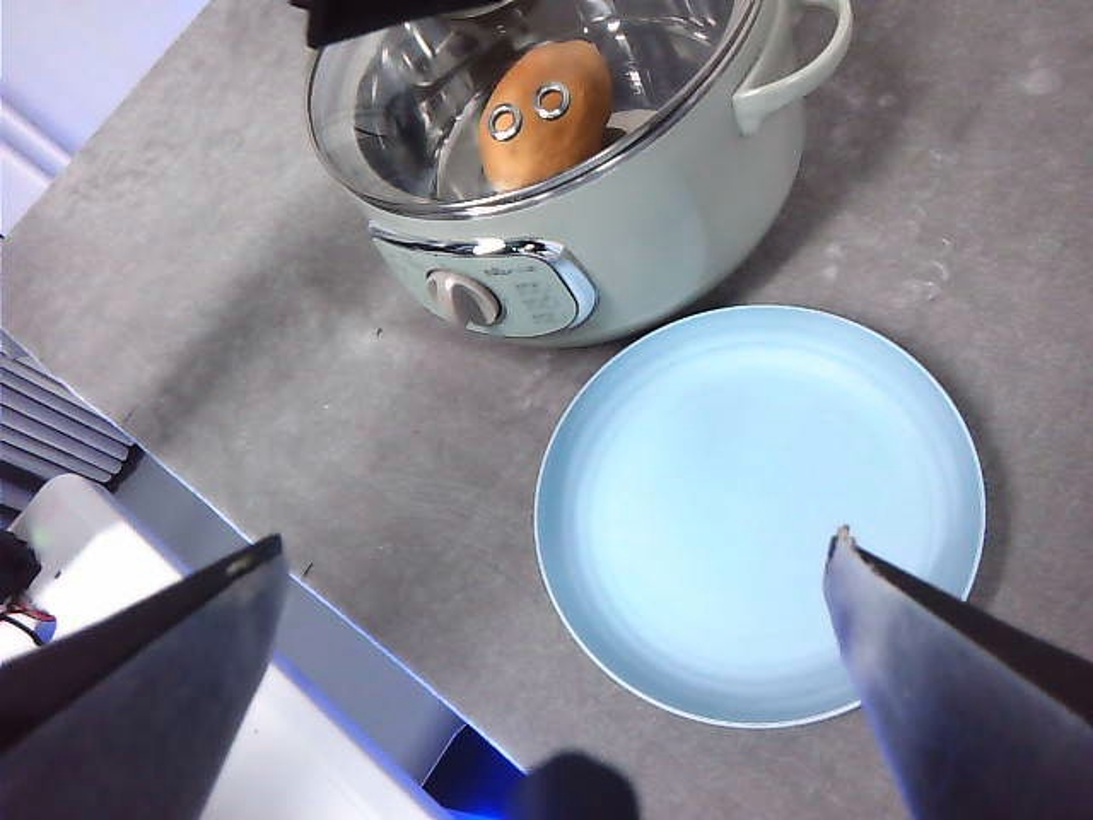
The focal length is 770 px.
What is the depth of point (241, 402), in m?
0.53
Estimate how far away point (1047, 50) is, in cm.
42.2
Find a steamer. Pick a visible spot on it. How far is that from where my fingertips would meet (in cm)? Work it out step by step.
Where the fingertips would meet: at (559, 556), depth ~ 13.4 cm
Steamer: at (665, 205), depth ~ 34.4 cm
Ahead = object depth - fingertip depth = 34.4 - 13.4 = 21.0 cm
Right of the fingertips ~ 4.7 cm
Down from the fingertips ~ -11.6 cm
Straight-line distance = sqrt(ahead**2 + right**2 + down**2) = sqrt(21.0**2 + 4.7**2 + (-11.6)**2) = 24.4 cm
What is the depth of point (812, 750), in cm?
32.0
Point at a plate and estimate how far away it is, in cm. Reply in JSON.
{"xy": [760, 511], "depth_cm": 36.5}
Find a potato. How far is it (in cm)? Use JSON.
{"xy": [538, 110], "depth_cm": 38.4}
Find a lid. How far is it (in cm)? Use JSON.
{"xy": [395, 103], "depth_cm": 44.5}
